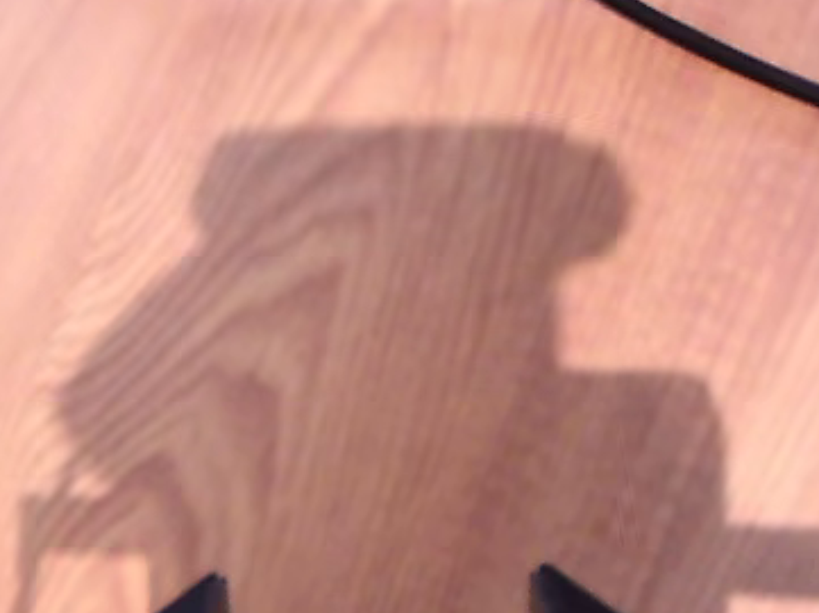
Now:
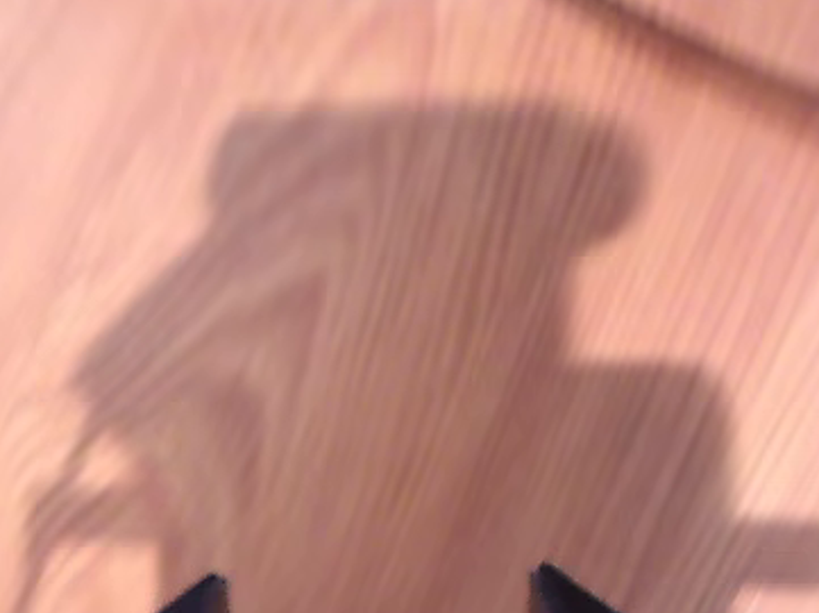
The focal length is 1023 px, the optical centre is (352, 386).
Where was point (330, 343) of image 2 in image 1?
[346, 333]
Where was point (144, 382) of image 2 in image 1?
[159, 374]
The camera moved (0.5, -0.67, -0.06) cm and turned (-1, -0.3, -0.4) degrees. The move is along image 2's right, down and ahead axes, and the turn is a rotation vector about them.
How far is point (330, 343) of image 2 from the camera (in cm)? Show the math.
In image 1: (346, 333)
Lens distortion: small
With the camera's turn undone = (346, 333) rotated by (1, 0.3, 0.4) degrees = (352, 315)
Parallax in y = 315 - 343 = -28 px
Pixels from centre = 315 - 386 = -71 px
Depth = (focal length · move down - pixels from centre · move ahead) / parallax = (1023 · (-0.67) - (-71) · (-0.06)) / (-28) = (-685.41 - 4.26) / (-28) = -689.67 / (-28) = 24.6 cm
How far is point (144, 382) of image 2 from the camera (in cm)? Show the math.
In image 1: (159, 374)
Lens distortion: small
With the camera's turn undone = (159, 374) rotated by (1, 0.3, 0.4) degrees = (165, 355)
Parallax in y = 355 - 382 = -27 px
Pixels from centre = 355 - 386 = -31 px
Depth = (focal length · move down - pixels from centre · move ahead) / parallax = (1023 · (-0.67) - (-31) · (-0.06)) / (-27) = (-685.41 - 1.86) / (-27) = -687.27 / (-27) = 25.5 cm
